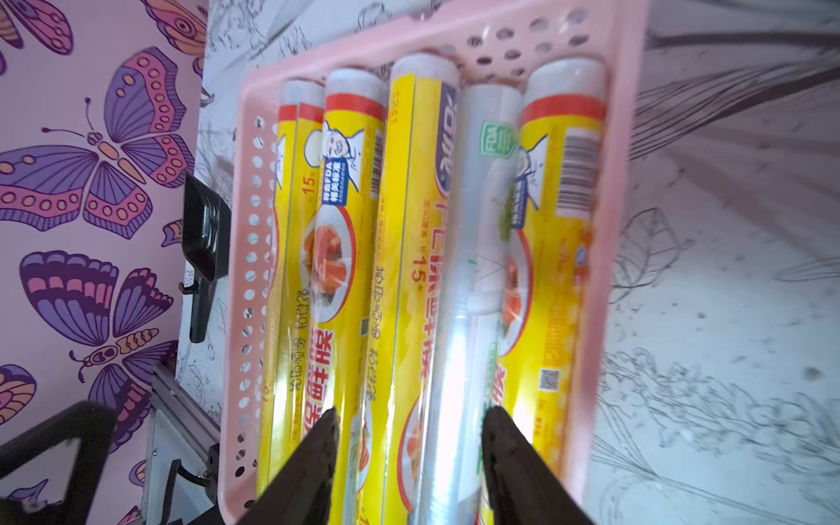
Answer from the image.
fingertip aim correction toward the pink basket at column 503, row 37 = Right: 4.3cm, up: 11.3cm
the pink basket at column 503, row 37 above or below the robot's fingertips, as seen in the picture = Above
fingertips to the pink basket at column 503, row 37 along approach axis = 11.0cm
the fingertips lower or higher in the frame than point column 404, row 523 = Higher
